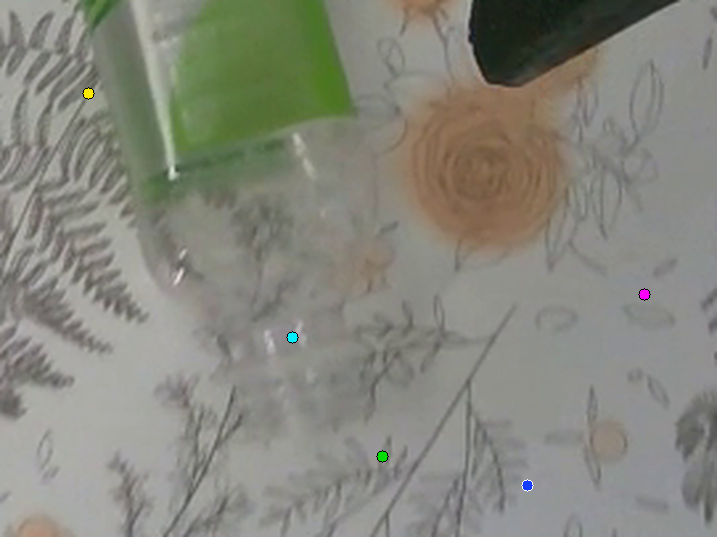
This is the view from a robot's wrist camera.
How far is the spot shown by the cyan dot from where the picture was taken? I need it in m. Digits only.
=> 0.277
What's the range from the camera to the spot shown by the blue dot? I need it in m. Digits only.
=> 0.282
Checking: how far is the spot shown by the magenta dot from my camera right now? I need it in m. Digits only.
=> 0.292
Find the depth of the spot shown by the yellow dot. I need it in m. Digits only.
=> 0.276
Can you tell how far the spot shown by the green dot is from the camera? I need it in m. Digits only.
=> 0.277
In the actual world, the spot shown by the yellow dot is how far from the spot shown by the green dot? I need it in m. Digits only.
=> 0.125
